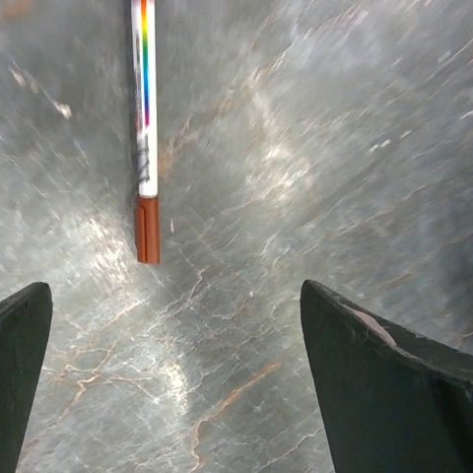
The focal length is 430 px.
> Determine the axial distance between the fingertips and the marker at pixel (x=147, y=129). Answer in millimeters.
103
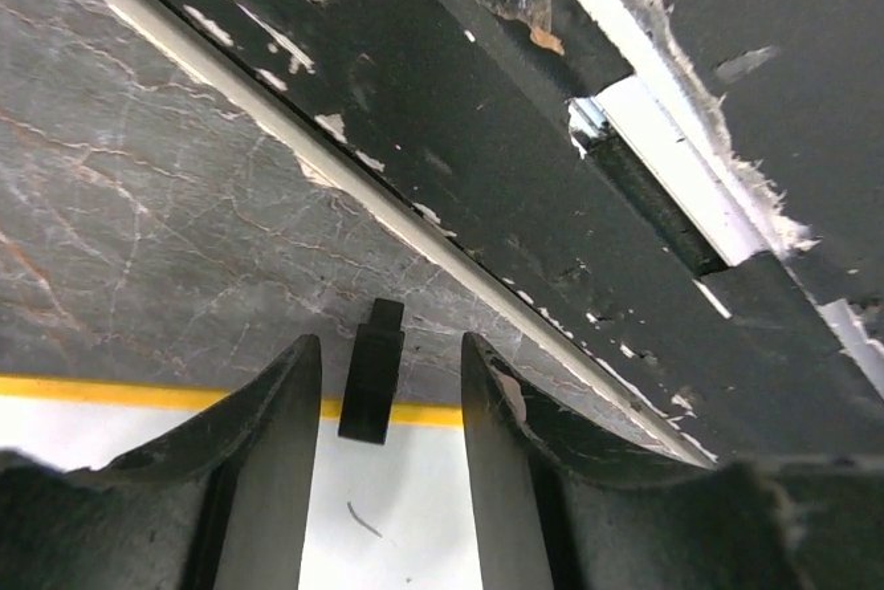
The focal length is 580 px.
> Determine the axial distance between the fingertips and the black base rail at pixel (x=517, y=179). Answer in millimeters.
29
